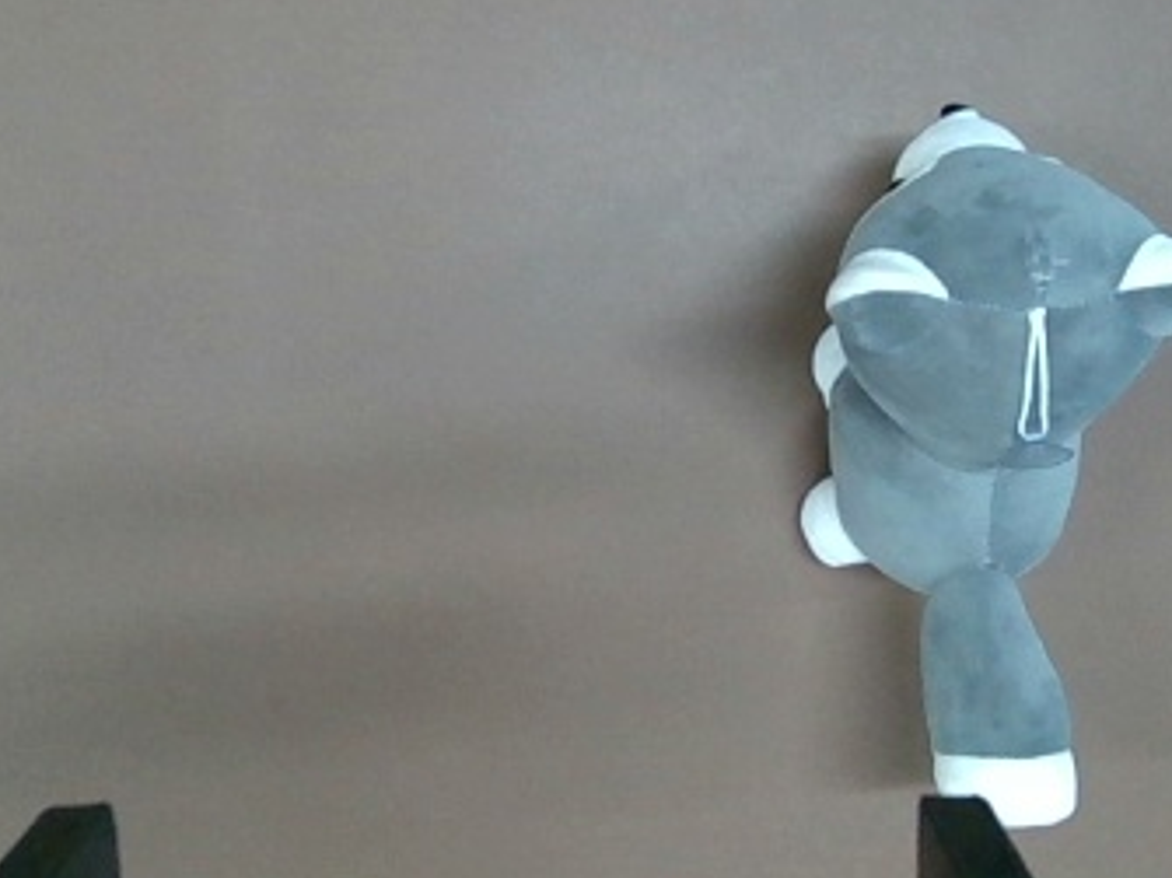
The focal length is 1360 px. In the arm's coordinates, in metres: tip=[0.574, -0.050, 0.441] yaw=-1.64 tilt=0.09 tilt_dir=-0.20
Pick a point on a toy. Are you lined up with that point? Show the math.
Toy: pixel (1002, 302)
Going straight down, the gripper lands at: (565, 436)
Gap right in the picture ≈ 0.150 m
Gap up in the picture ≈ 0.060 m
Picture right, in the arm's axes = (cos(yaw), sin(yaw)) = (cos(-1.64), sin(-1.64)) = (-0.069, -0.998)
Picture up, in the arm's axes = (-sin(yaw), cos(yaw)) = (0.998, -0.069)
Move = gap right × picture right + gap up × picture up = 0.150 × (-0.069, -0.998) + 0.060 × (0.998, -0.069) = (0.050, -0.154) m
New position = tip + move = (0.574, -0.050) + (0.050, -0.154) = (0.624, -0.204) m
Distance to move = √(0.050² + (-0.154)²) = 0.162 m
Lined up (within 0.02 m)? 0.162 ≥ 0.02, so no
